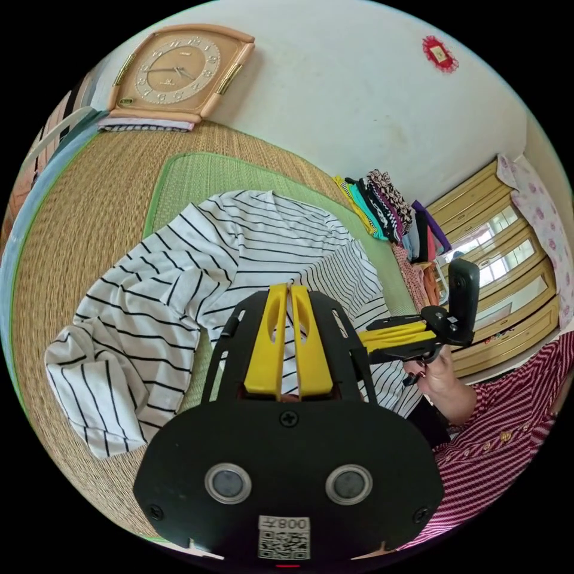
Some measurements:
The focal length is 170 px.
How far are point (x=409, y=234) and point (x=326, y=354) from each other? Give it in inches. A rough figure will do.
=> around 58 in
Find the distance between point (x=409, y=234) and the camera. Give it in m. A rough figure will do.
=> around 1.10 m
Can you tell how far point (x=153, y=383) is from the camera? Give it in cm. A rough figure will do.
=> around 13 cm
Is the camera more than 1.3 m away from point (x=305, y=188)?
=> no
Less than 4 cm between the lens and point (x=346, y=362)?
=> no
